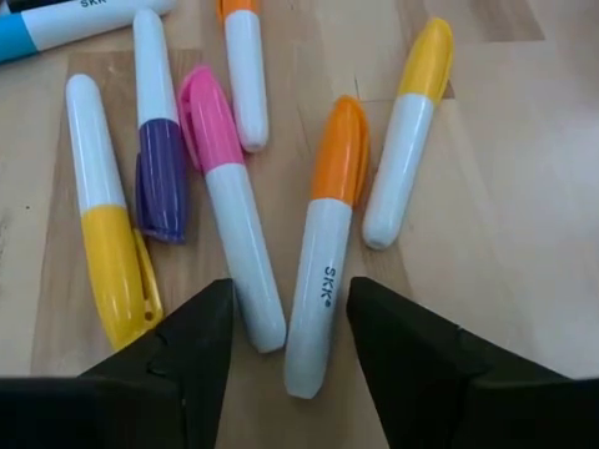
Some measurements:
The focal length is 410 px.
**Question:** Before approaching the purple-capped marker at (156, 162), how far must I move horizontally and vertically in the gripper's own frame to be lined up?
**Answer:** Left by 0.039 metres, then up by 0.034 metres

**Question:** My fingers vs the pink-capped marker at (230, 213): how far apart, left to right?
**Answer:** Left by 0.018 metres

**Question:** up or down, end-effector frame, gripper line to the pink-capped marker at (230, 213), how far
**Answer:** Up by 0.022 metres

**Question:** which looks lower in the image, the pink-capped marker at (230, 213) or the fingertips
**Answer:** The fingertips

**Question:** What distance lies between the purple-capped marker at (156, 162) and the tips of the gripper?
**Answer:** 0.054 metres

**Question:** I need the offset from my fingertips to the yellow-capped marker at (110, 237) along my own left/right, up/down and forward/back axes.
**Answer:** Left by 0.048 metres, then up by 0.018 metres, then forward by 0.000 metres

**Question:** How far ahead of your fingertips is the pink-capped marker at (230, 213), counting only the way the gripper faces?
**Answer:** 0.008 metres

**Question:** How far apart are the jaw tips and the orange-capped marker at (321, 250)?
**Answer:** 0.015 metres

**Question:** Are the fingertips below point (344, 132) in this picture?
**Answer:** Yes

